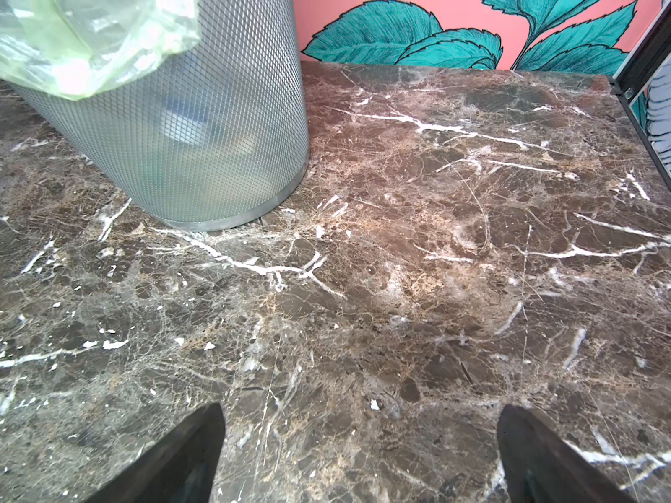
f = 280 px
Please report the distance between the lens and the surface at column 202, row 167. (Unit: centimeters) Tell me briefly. Close to 25.6 cm.
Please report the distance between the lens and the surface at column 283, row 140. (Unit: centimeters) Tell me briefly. Close to 29.3 cm.
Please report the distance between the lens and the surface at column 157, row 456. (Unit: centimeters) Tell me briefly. Close to 7.2 cm.
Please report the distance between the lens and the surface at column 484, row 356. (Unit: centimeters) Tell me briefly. Close to 22.6 cm.
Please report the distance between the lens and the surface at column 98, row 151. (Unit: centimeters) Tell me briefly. Close to 23.6 cm.
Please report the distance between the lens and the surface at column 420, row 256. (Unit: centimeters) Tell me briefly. Close to 28.1 cm.
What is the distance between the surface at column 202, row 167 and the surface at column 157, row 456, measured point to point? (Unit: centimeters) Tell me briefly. Close to 22.7 cm.
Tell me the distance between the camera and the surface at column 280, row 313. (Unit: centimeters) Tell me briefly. Its depth is about 26.4 cm.
